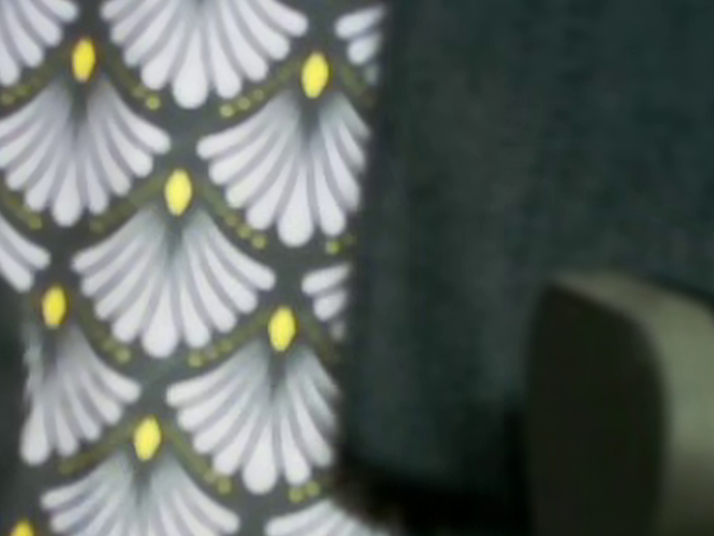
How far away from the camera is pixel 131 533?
160mm

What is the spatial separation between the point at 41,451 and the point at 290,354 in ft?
0.147

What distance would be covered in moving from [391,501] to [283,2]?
0.080 meters

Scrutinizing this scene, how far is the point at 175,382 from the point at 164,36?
0.180 ft

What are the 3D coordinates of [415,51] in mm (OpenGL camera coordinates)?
(8, 32, -161)

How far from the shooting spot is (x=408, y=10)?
6.38 inches

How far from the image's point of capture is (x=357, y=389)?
15.7 cm

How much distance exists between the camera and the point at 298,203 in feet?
0.527

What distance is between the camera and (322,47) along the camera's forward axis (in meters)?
0.163

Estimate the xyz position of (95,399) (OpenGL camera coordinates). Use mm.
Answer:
(-43, -22, -162)

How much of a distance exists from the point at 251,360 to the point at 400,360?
2.4 cm

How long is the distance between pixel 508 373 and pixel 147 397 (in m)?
0.057

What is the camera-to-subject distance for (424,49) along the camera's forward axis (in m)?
0.161

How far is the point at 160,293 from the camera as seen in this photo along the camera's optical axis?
162mm

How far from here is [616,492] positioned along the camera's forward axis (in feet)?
0.278

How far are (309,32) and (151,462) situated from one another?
0.072 meters

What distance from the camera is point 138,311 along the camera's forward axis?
0.162 metres

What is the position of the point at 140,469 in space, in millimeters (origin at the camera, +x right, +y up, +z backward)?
(-36, -33, -160)
